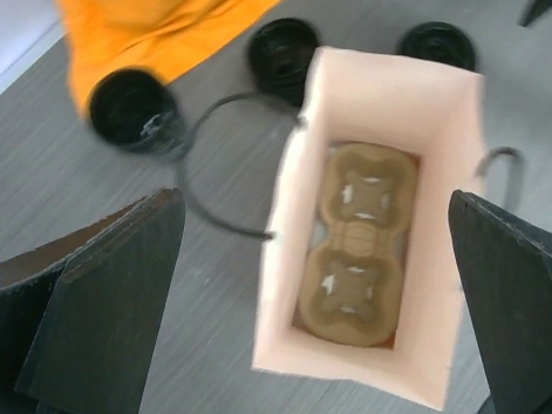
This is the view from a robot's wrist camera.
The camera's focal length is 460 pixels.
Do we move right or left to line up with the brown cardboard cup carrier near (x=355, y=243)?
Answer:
Right
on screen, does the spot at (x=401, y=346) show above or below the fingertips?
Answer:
Below
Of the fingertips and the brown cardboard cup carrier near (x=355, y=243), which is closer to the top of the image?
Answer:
The fingertips
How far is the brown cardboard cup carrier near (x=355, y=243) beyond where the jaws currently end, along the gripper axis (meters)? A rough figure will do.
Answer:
0.16 meters
